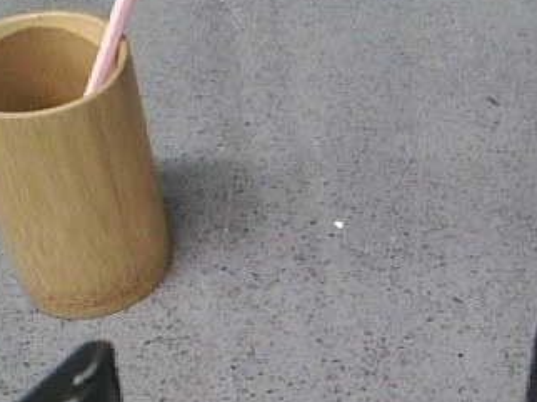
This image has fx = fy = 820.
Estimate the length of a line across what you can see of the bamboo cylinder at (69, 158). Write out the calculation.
True size ≈ 14.9 cm
Opposite edges: (15, 15), (126, 306)
Apparent size = √((126 − 15)² + (306 − 15)²) = 311 px
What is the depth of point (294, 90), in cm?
55.6
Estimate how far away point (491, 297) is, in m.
0.42
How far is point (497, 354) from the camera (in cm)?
39.1
